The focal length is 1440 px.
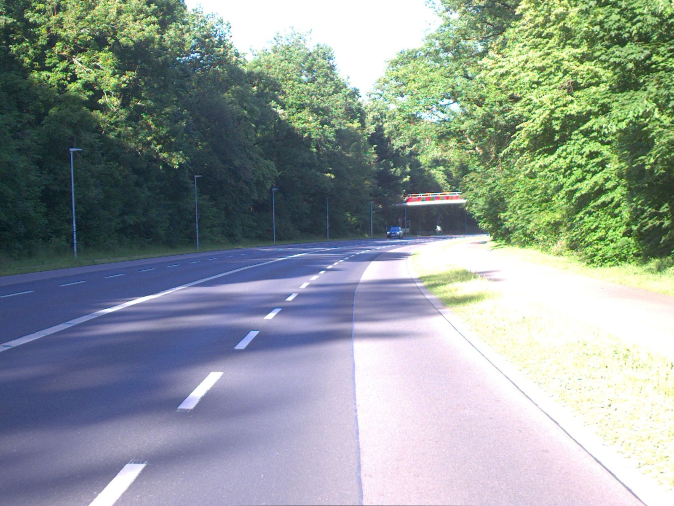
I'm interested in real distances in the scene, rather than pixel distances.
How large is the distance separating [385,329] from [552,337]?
12.1 ft

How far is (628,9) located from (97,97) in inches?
1915

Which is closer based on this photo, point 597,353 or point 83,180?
point 597,353

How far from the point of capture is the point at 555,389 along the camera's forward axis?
47.1 ft

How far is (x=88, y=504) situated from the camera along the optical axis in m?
8.30

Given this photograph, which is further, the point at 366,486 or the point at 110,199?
the point at 110,199

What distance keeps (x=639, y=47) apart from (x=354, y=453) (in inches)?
858

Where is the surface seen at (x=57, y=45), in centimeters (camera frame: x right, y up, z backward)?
(-1436, 1054, -7404)

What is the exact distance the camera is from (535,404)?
13.2 m

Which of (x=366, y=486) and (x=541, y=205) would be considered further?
(x=541, y=205)

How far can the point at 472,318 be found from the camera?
25.5m

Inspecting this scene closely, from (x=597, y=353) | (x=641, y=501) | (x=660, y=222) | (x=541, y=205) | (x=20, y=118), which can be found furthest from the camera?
(x=541, y=205)

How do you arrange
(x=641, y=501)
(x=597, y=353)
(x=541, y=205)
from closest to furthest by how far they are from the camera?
(x=641, y=501), (x=597, y=353), (x=541, y=205)

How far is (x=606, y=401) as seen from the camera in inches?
516

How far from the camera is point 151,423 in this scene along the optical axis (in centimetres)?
1169

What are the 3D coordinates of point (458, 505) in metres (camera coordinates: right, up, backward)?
(0.70, -1.44, -8.28)

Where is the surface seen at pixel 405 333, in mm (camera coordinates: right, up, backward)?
(1032, -1215, -21825)

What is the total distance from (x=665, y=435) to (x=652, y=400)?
84.7 inches

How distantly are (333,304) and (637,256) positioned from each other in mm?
16888

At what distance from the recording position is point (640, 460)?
9.89 m

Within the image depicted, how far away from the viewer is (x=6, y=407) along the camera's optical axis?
1262cm

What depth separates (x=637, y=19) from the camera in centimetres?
2975

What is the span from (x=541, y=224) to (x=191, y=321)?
50694 mm
